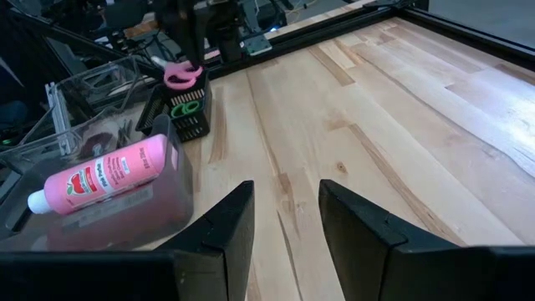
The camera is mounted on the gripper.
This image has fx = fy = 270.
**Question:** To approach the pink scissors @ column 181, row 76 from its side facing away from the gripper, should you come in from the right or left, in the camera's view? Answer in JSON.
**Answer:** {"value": "left"}

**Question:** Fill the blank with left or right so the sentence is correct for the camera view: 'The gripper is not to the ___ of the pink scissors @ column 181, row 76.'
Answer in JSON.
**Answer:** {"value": "left"}

